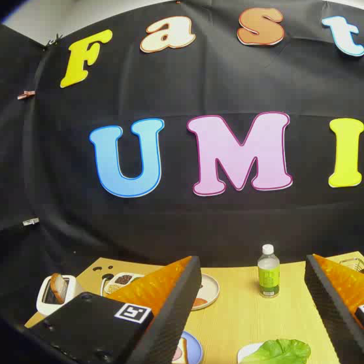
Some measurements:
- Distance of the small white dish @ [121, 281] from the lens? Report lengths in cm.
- Somewhere near 73.1 centimetres.
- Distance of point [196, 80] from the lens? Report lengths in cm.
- Somewhere near 71.4 centimetres.
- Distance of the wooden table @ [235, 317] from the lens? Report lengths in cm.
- Somewhere near 48.7 centimetres.
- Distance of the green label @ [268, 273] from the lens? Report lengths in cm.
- Somewhere near 50.4 centimetres.
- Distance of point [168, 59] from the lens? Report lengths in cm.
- Somewhere near 72.6 centimetres.
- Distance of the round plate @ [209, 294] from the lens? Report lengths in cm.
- Somewhere near 62.1 centimetres.
